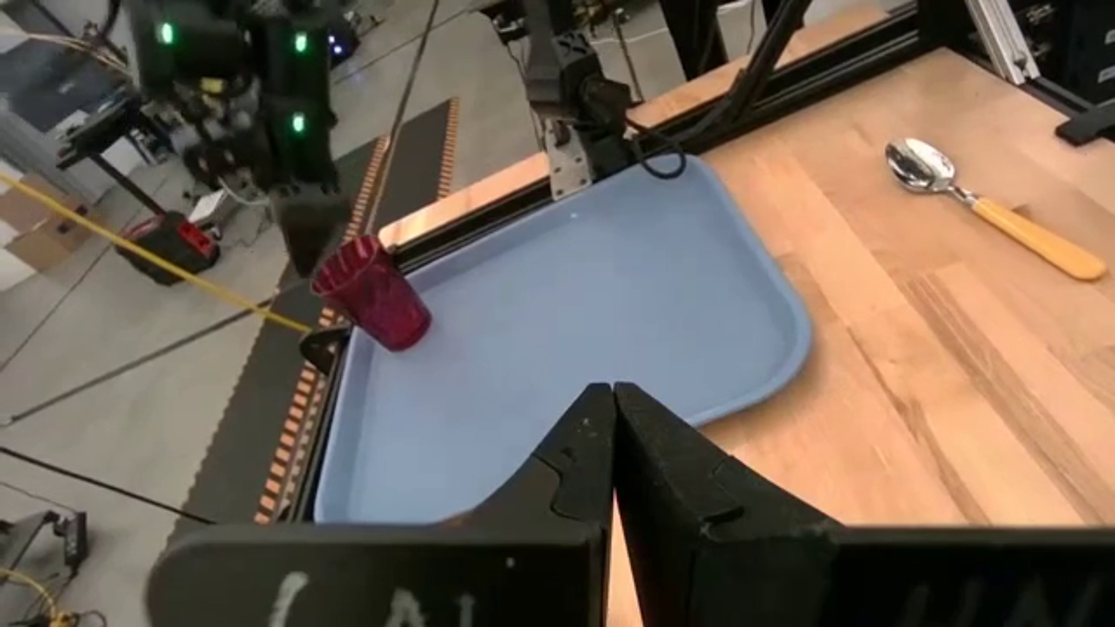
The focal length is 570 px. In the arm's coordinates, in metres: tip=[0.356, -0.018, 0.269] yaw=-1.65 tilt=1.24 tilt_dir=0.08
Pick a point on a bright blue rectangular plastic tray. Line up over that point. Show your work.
Bright blue rectangular plastic tray: at (624, 288)
Spot straight below the gripper: below the image
Offset right in the image ≈ -0.065 m
Offset up in the image ≈ 0.367 m
Image right, in the arm's axes = (cos(yaw), sin(yaw)) = (cos(-1.65), sin(-1.65)) = (-0.079, -0.997)
Image up, in the arm's axes = (-sin(yaw), cos(yaw)) = (0.997, -0.079)
Move = offset right * image right + offset up * image up = -0.065 * (-0.079, -0.997) + 0.367 * (0.997, -0.079) = (0.371, 0.036) m
New position = tip + move = (0.356, -0.018) + (0.371, 0.036) = (0.727, 0.018) m
Distance to move = sqrt(0.371^2 + 0.036^2) = 0.373 m
Lined up before the move (within 0.02 m)? 0.373 >= 0.02, so no
